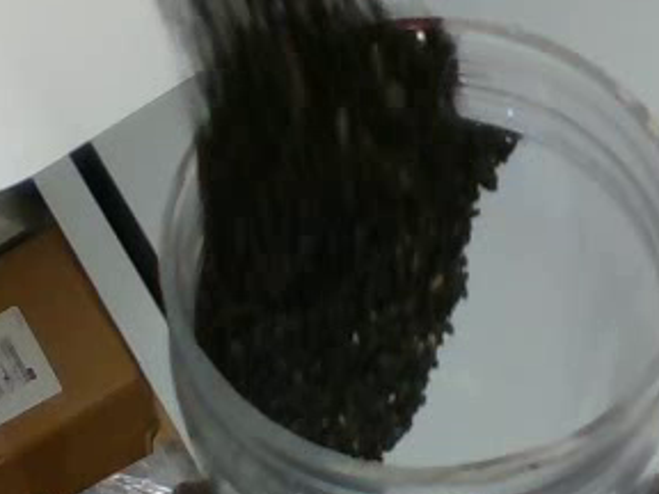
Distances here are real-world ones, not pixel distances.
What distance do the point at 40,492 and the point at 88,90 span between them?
70.5 centimetres

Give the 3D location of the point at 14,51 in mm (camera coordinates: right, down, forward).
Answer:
(-137, -85, 605)

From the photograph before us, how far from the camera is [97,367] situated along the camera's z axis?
4.331 feet

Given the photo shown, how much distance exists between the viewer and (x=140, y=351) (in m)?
1.143

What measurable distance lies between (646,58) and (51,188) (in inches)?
18.83

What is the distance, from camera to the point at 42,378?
52.19 inches

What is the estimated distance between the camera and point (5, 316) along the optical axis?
1328 millimetres

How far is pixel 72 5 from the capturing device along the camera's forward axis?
59.6cm

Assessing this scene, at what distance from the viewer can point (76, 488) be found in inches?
52.10

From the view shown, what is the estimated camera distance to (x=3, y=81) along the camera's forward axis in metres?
0.630

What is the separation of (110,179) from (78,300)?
15.37 inches

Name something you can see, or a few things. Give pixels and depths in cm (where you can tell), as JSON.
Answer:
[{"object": "cardboard box", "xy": [8, 376], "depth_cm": 132.9}, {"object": "clear jar", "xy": [440, 408]}]

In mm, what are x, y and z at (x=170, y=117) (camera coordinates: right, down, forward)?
(-117, -95, 1022)

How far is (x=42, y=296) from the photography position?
4.346 feet
